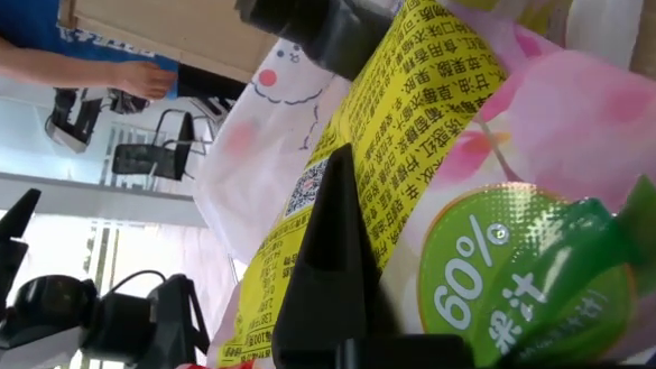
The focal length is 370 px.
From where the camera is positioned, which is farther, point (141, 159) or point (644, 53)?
point (141, 159)

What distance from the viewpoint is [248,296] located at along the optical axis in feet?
0.438

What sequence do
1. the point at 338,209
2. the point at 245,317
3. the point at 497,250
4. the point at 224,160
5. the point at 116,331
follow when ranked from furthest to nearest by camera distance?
the point at 116,331 > the point at 224,160 > the point at 245,317 > the point at 338,209 > the point at 497,250

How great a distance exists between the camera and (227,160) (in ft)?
0.814

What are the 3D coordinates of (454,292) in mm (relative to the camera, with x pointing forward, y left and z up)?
(65, -23, -19)

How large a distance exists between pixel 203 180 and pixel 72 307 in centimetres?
31.8

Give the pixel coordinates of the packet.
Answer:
(431, 126)

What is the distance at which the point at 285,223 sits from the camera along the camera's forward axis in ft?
0.433

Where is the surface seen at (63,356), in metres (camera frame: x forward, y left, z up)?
(0.430, 0.307, -0.199)

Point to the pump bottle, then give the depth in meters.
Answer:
(316, 20), 0.176 meters

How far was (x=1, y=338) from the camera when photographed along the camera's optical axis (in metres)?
0.393

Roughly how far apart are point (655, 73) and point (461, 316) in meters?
0.156

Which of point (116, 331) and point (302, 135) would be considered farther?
point (116, 331)

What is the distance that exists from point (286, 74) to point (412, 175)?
7.19 inches

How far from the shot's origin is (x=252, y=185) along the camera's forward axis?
0.249 metres

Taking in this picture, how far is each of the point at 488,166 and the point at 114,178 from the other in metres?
3.058

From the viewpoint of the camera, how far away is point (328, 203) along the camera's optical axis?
0.099m

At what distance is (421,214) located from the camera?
73 millimetres

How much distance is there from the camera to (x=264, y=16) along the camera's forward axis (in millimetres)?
168
